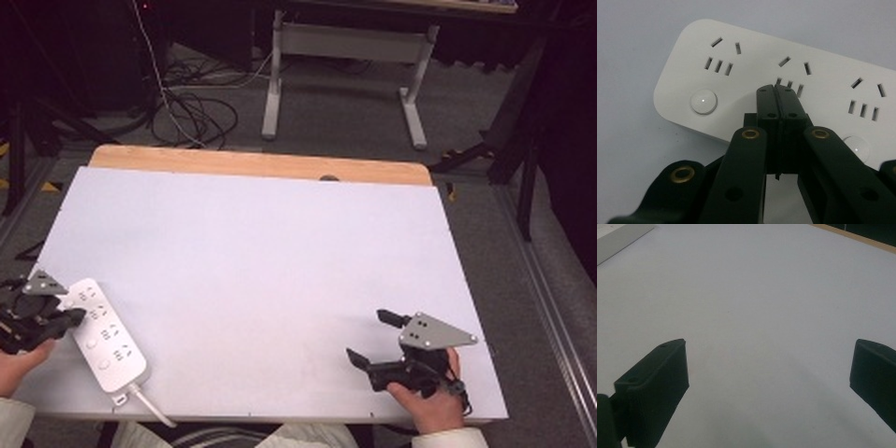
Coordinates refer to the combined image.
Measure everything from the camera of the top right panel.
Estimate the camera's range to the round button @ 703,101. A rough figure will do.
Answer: 11 centimetres
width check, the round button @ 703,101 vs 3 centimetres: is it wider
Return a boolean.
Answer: False
